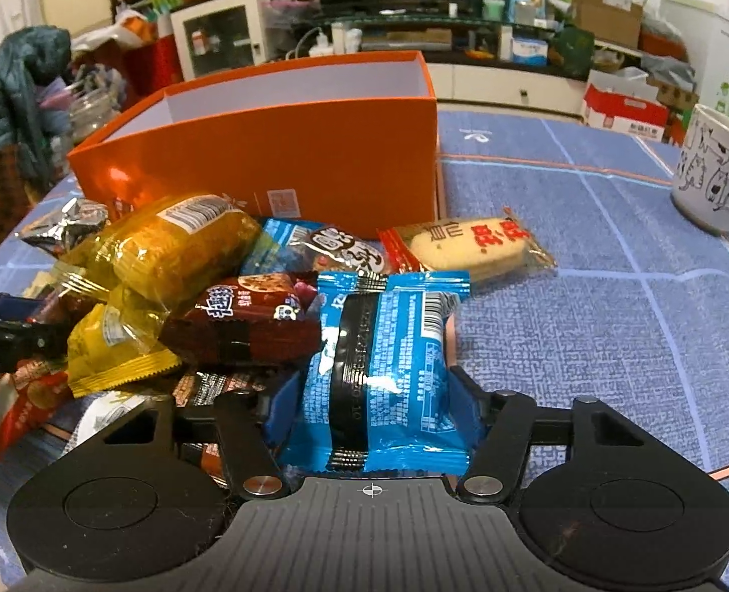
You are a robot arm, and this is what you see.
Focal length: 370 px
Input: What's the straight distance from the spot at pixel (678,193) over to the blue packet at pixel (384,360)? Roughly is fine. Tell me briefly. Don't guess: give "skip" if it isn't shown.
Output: 356 millimeters or so.
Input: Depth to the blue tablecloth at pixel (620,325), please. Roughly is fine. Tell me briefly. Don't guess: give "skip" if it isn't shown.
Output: 189 millimeters from the camera.
